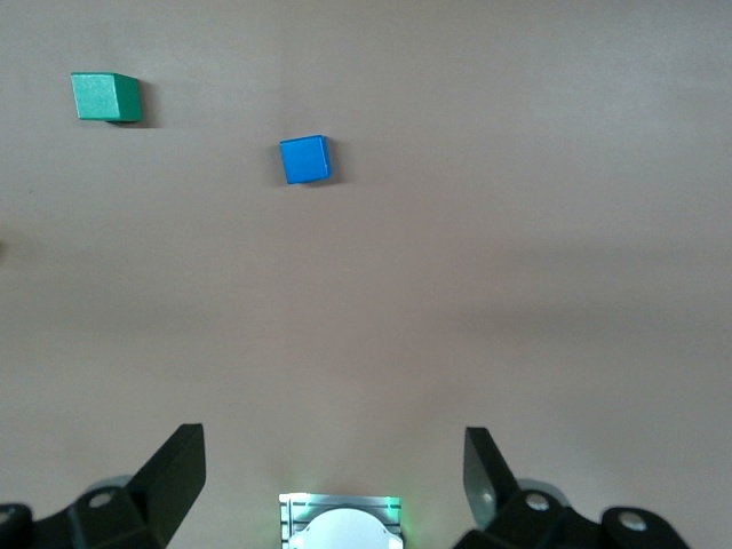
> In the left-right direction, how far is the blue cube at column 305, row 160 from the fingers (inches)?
2.3 inches left.
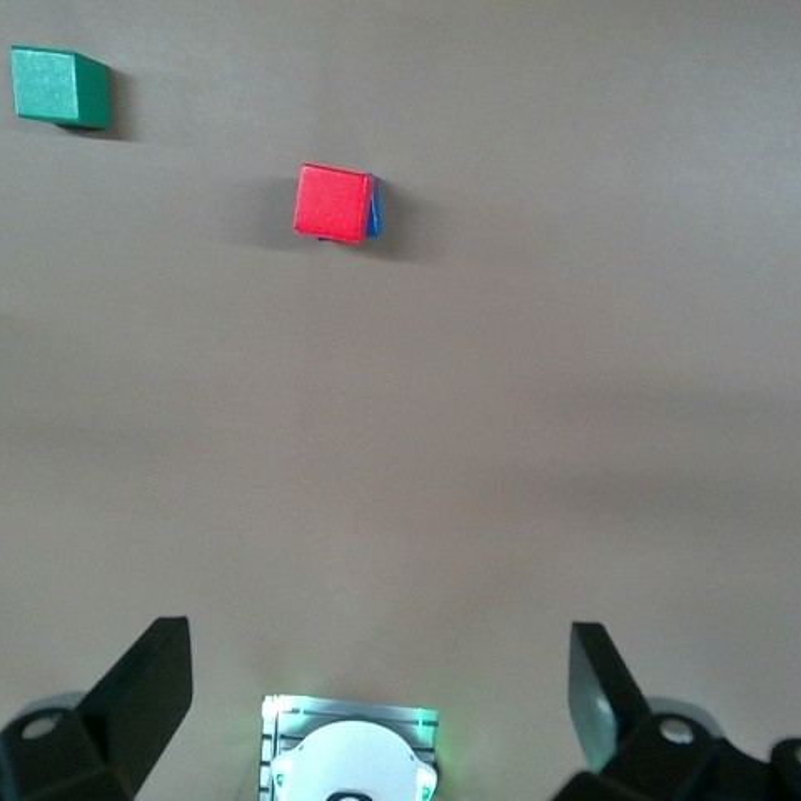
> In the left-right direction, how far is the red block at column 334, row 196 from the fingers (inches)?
2.2 inches left.
